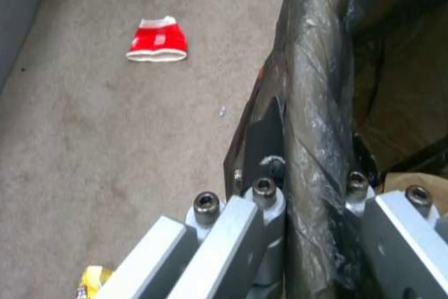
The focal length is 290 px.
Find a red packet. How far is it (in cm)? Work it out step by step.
Position in the image: (159, 40)
Edges: (134, 39), (185, 39)
Apparent size = 185 − 134 = 51 px
Real size ≈ 14.3 cm
Depth = focal length × real size ÷ apparent size = 290 × 14.3 ÷ 51 = 81.3 cm
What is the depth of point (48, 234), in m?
0.50
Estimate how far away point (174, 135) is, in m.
0.62
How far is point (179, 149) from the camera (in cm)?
59.6
